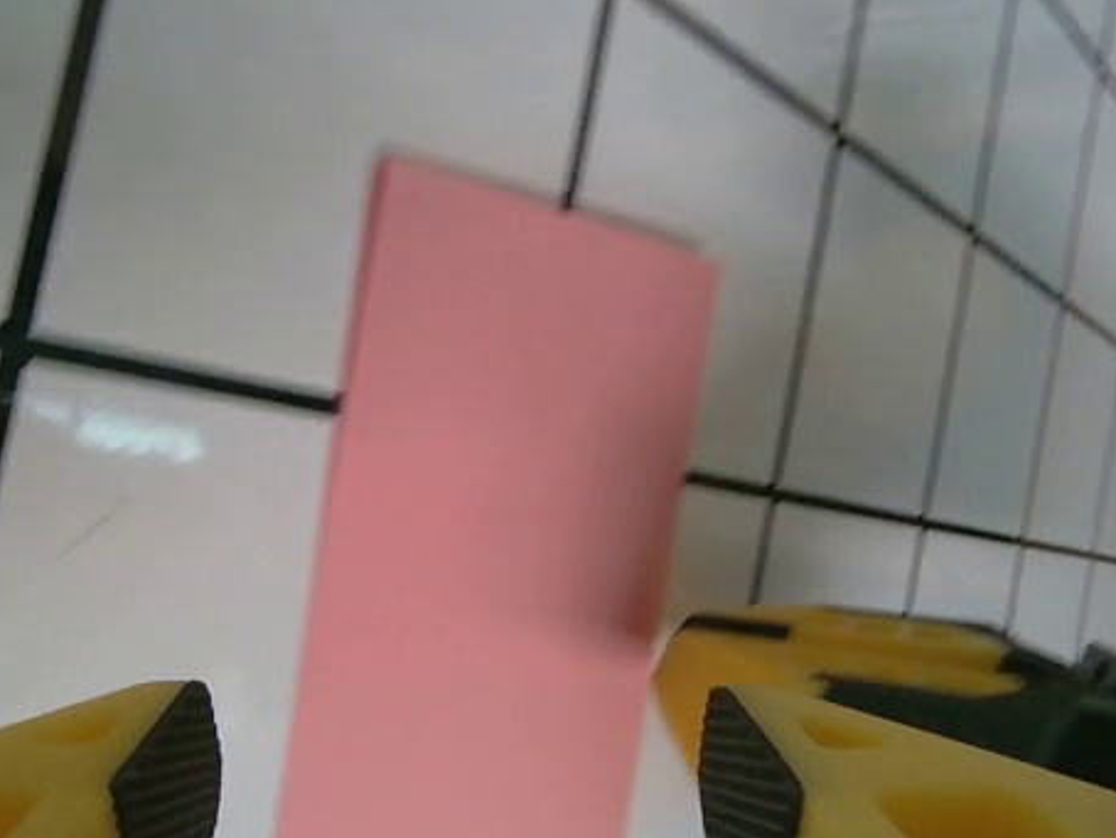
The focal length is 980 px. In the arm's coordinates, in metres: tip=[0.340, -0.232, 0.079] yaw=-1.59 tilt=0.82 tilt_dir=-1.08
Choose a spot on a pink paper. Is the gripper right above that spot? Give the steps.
Pink paper: pixel (529, 337)
Where the gripper would land: (138, 571)
Error right in the picture ≈ 0.081 m
Error up in the picture ≈ 0.031 m
Picture right, in the arm's axes = (cos(yaw), sin(yaw)) = (cos(-1.59), sin(-1.59)) = (-0.019, -1.000)
Picture up, in the arm's axes = (-sin(yaw), cos(yaw)) = (1.000, -0.019)
Move = error right * picture right + error up * picture up = 0.081 * (-0.019, -1.000) + 0.031 * (1.000, -0.019) = (0.029, -0.082) m
Goal = tip + move = (0.340, -0.232) + (0.029, -0.082) = (0.369, -0.314) m
Distance to move = sqrt(0.029^2 + (-0.082)^2) = 0.087 m
Lined up (within 0.02 m)? 0.087 >= 0.02, so no
